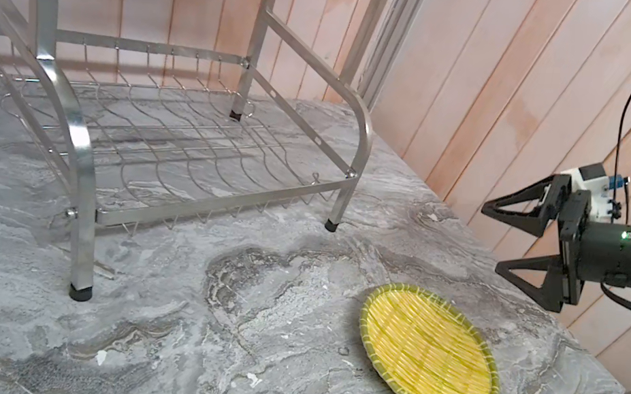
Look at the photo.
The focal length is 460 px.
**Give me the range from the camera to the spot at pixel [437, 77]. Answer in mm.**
It's about 900 millimeters away.

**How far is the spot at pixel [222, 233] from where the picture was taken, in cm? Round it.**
I'd say 51 centimeters.

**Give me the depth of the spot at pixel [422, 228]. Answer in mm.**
I'd estimate 702 millimeters.

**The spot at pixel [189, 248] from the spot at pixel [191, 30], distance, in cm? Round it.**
Somewhere around 36 centimeters.

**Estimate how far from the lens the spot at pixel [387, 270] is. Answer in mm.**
That's 581 millimeters.

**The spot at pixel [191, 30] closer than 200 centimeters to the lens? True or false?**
true

